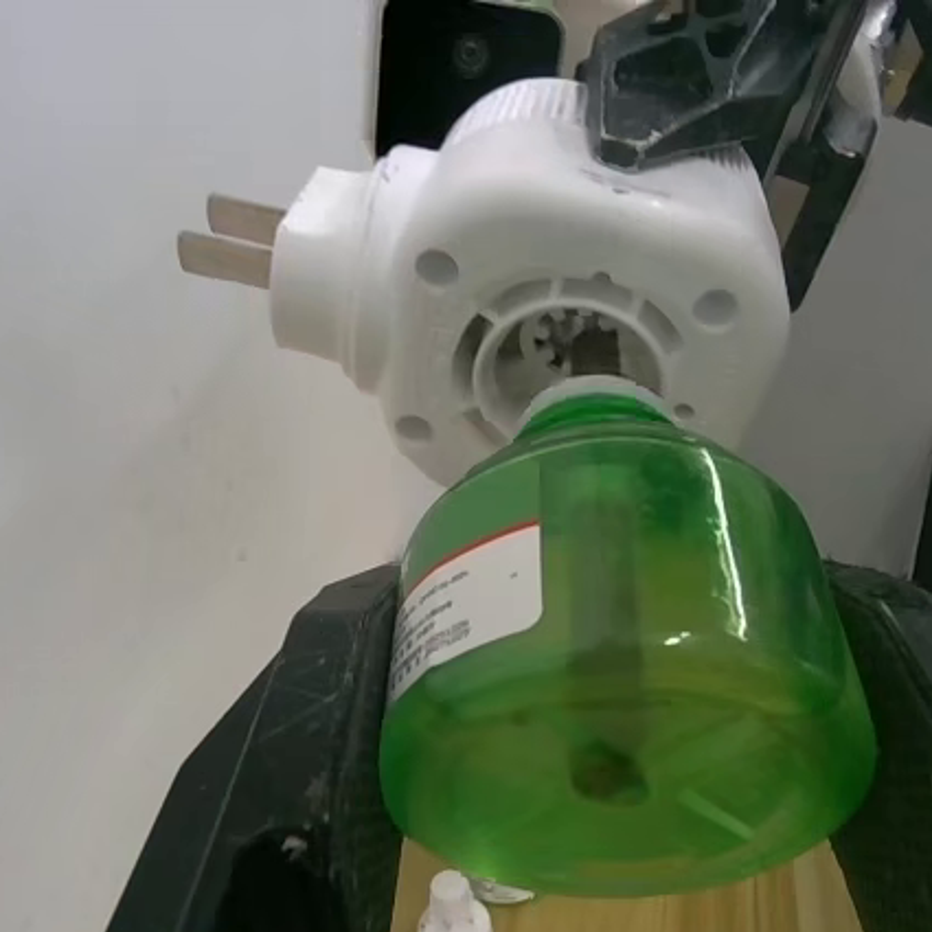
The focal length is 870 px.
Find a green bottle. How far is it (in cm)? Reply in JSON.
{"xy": [626, 713], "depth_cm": 6.4}
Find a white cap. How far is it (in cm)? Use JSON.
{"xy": [455, 926], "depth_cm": 30.7}
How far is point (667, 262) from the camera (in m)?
0.103
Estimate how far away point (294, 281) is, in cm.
11.1
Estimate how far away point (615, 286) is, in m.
0.106
